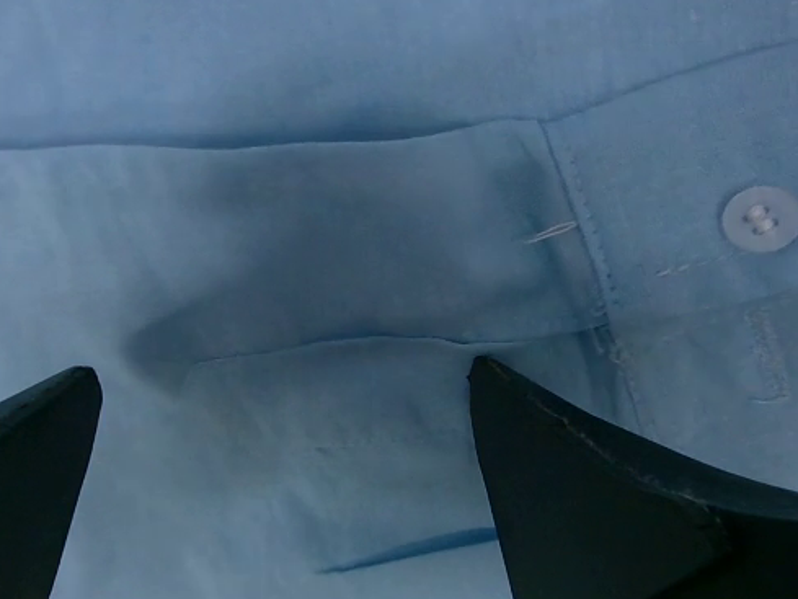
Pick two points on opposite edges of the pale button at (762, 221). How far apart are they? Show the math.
Physical size ≈ 1.4 cm
Edges: (762, 186), (762, 252)
Size in the image = 252 − 186 = 66 px
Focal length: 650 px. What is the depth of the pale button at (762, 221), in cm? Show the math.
Distance = focal length × physical size / size in the image = 650 × 1.4 / 66 = 13.8 cm
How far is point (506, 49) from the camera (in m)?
0.138
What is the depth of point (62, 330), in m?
0.178
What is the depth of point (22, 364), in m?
0.184
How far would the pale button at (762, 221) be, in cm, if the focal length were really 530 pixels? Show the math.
Distance = focal length × physical size / size in the image = 530 × 1.4 / 66 = 11.2 cm
